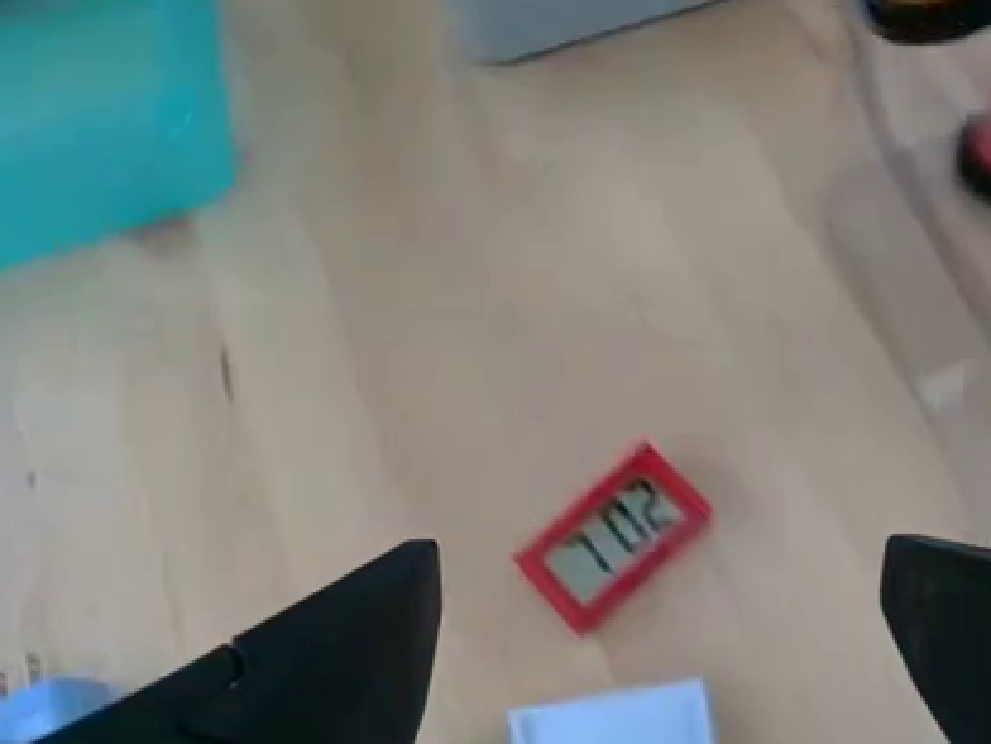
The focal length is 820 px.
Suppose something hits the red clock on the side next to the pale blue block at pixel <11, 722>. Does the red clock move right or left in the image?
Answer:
right
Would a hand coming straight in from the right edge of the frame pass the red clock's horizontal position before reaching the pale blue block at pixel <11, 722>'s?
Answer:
yes
